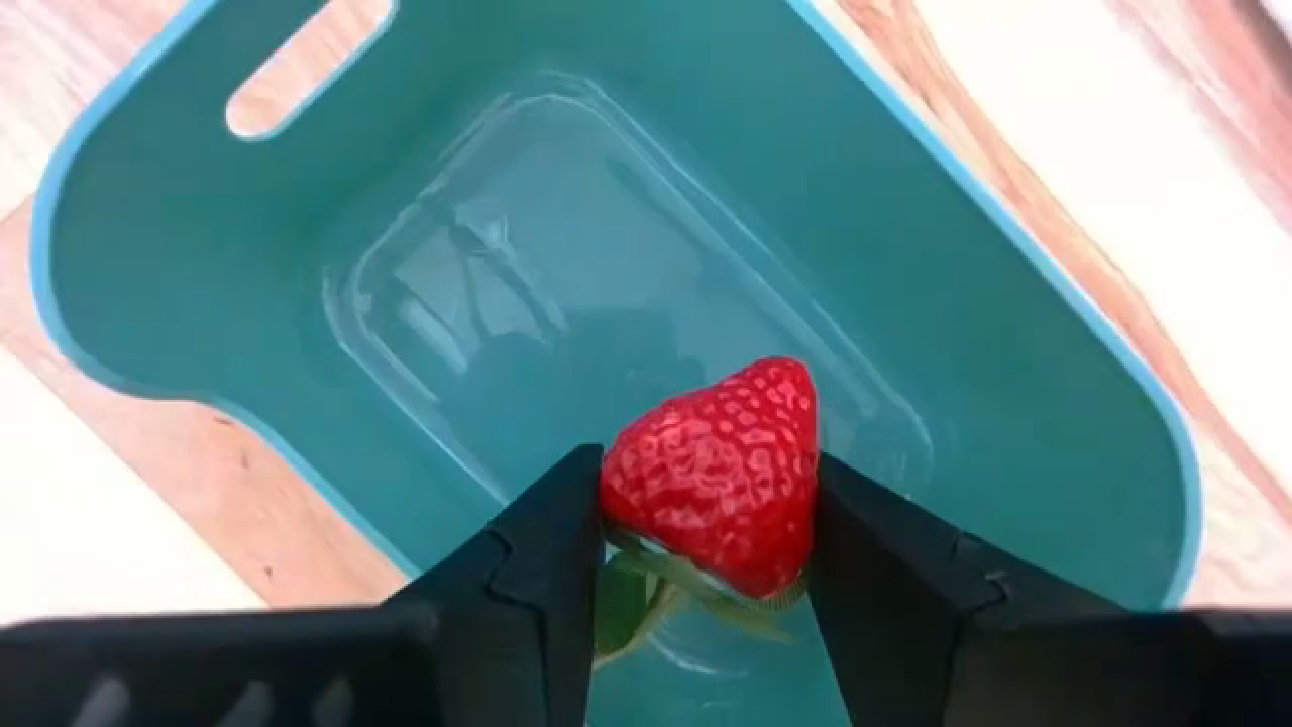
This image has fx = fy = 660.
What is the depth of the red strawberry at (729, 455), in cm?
8.9
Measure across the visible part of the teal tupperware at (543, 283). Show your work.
True size ~ 14.1 cm
Opposite edges: (34, 258), (1093, 310)
Size in pixels = sqrt((1093 - 34)**2 + (310 - 258)**2) = 1060 px
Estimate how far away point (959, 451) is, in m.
0.140
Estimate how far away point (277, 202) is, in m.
0.120
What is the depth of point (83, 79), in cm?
14.2
